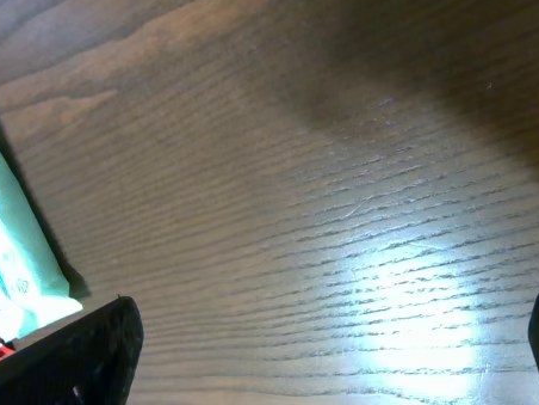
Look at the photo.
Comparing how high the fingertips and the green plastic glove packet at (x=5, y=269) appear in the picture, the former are lower.
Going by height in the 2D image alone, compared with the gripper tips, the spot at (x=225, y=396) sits lower.
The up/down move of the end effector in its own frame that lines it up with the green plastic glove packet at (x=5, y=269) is 0.059 meters down.
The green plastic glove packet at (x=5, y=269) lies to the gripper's left.
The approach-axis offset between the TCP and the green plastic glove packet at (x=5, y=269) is 0.102 meters.
